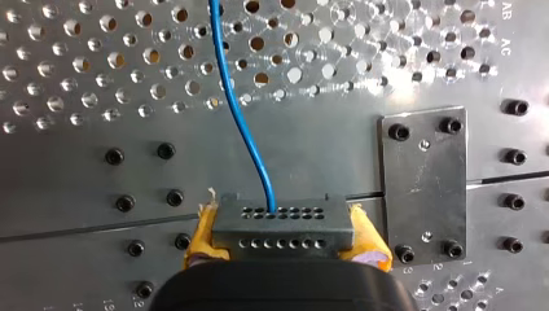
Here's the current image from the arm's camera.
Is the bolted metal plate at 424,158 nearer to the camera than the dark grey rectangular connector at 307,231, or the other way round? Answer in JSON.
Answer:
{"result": "dark grey rectangular connector"}
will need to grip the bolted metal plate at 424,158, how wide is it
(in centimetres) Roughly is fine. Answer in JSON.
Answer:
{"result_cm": 5}
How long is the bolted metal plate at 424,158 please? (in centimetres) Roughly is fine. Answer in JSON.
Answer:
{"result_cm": 10}
